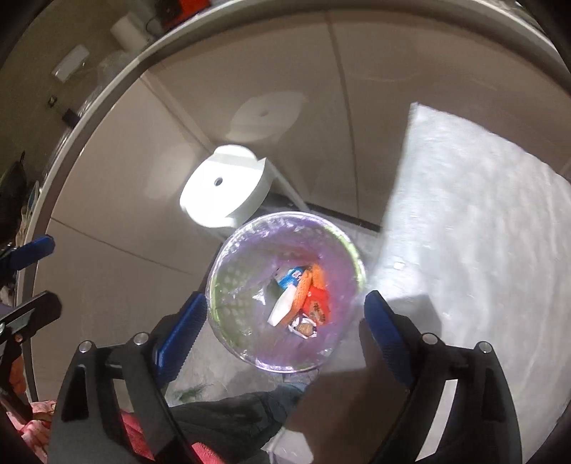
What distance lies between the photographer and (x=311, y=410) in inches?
5.17

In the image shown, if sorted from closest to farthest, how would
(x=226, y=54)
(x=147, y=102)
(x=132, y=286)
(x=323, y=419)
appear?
(x=323, y=419) < (x=226, y=54) < (x=147, y=102) < (x=132, y=286)

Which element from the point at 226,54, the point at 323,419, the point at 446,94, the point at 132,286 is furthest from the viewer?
the point at 132,286

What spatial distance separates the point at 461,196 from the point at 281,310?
0.419 metres

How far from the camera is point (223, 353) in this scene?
89.7cm

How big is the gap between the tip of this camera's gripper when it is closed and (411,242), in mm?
106

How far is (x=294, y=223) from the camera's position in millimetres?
380

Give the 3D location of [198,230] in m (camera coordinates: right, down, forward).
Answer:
(-0.351, -0.020, 0.848)

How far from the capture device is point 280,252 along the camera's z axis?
435 mm

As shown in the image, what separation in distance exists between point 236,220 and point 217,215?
0.187 feet

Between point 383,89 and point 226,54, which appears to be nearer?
point 383,89

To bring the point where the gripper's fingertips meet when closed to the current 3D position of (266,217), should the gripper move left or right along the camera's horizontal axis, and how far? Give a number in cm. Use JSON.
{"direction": "left", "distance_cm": 3.5}

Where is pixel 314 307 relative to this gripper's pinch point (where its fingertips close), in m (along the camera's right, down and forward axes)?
(0.066, 0.128, 0.350)

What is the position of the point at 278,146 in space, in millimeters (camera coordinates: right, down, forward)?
(-19, -256, 602)

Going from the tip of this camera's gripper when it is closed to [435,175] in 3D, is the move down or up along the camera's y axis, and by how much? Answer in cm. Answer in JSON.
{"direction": "up", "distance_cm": 9.1}

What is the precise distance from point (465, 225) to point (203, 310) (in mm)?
204

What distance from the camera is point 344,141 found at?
0.454m

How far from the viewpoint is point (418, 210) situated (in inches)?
6.28

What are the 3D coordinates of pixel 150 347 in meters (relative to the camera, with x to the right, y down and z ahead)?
(-0.052, 0.043, 0.064)

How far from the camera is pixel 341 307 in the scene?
352mm

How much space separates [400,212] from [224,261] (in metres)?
0.316

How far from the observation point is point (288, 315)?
1.581ft

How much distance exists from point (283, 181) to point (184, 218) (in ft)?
1.282

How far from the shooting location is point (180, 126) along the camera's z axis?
59.9 cm

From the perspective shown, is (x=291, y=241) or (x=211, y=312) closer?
(x=211, y=312)

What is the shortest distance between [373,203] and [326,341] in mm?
481
